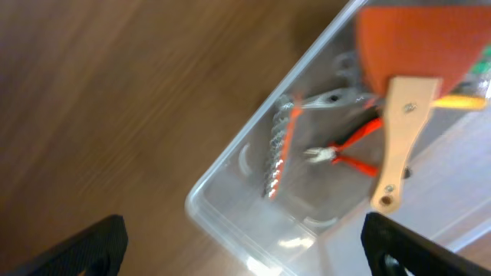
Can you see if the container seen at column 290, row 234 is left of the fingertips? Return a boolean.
False
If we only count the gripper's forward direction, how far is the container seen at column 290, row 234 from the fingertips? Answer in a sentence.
Along the gripper's pointing direction, the container seen at column 290, row 234 lies ahead of the fingertips by 16.5 centimeters.
